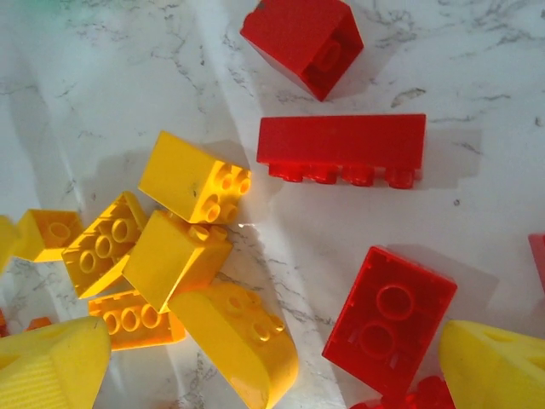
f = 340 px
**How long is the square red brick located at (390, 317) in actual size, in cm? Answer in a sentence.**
A ruler laid along the square red brick located at (390, 317) would read about 4.7 cm.

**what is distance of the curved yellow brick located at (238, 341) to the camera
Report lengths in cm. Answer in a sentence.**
The range from the camera to the curved yellow brick located at (238, 341) is 13.8 cm.

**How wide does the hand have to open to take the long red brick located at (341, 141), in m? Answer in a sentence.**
To fit around the long red brick located at (341, 141), the fingers should spread 0.023 m.

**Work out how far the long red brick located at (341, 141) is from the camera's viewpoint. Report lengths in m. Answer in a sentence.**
The estimated depth of the long red brick located at (341, 141) from the camera is 0.125 m.

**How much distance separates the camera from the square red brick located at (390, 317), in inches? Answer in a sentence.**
The estimated depth of the square red brick located at (390, 317) from the camera is 4.8 in.

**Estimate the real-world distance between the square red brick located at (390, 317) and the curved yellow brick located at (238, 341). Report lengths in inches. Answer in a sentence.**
Measured in 3D, the distance from the square red brick located at (390, 317) to the curved yellow brick located at (238, 341) is 2.4 in.

